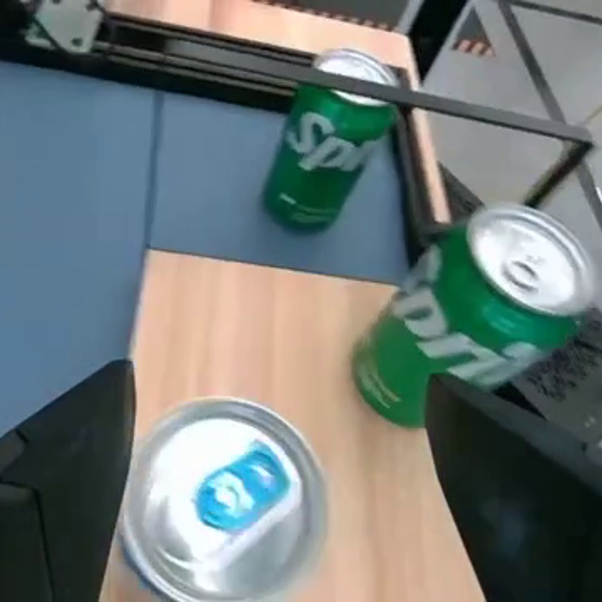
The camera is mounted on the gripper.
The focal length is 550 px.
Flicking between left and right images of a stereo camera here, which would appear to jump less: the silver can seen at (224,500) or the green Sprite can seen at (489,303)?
The green Sprite can.

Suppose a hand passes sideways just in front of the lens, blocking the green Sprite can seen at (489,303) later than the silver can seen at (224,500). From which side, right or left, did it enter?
Left.

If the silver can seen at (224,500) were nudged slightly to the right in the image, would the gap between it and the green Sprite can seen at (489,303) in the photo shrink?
Yes.

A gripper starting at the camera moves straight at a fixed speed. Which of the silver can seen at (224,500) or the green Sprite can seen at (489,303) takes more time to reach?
The green Sprite can.

